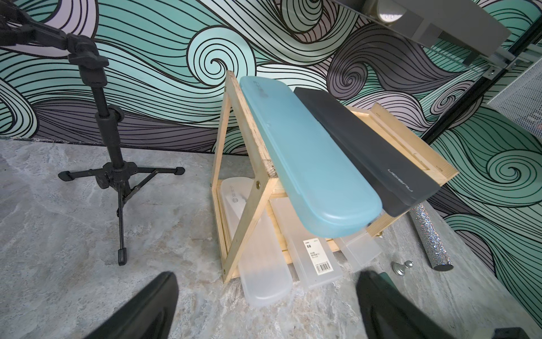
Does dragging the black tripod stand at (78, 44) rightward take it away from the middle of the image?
no

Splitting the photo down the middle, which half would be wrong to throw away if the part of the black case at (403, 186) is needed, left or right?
right

